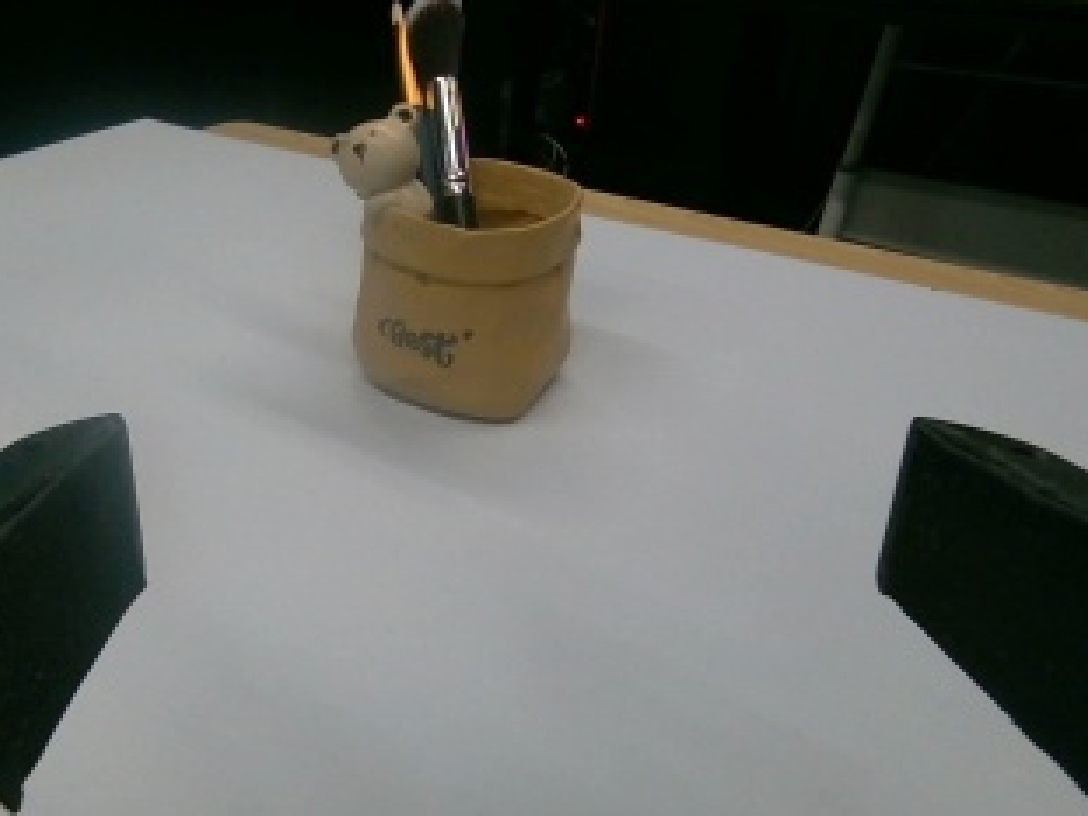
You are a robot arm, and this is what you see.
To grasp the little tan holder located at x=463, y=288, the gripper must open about 74 mm.
